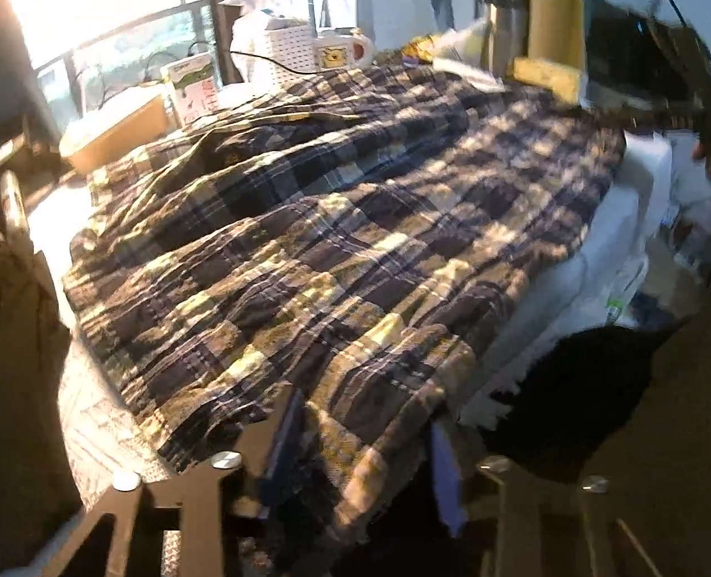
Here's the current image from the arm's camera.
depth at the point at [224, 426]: 11.1 cm.
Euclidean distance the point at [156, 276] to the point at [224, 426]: 9.9 cm.
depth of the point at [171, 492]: 6.3 cm.
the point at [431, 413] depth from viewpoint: 10.7 cm.
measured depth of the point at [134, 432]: 11.6 cm.
